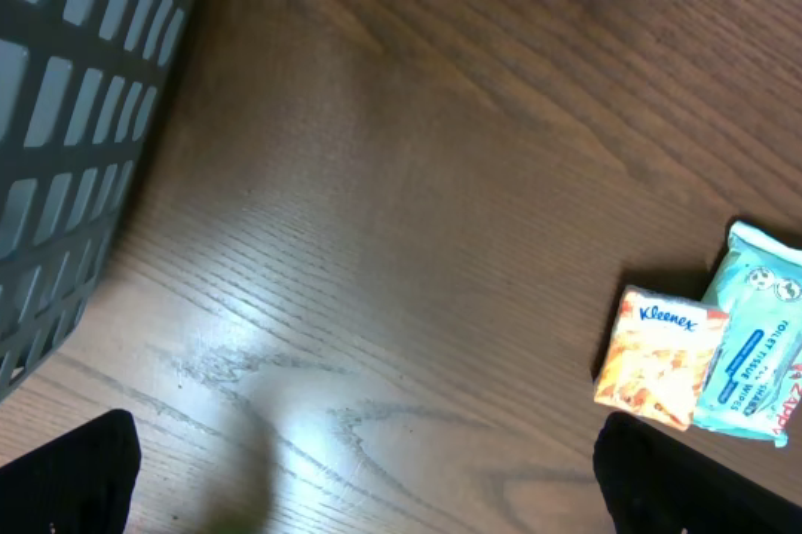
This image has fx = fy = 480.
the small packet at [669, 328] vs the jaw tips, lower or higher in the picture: higher
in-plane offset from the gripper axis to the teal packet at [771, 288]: right: 241 millimetres, down: 63 millimetres
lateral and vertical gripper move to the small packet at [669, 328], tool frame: right: 179 millimetres, down: 83 millimetres
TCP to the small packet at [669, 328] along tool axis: 166 millimetres
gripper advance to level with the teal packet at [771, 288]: 178 millimetres
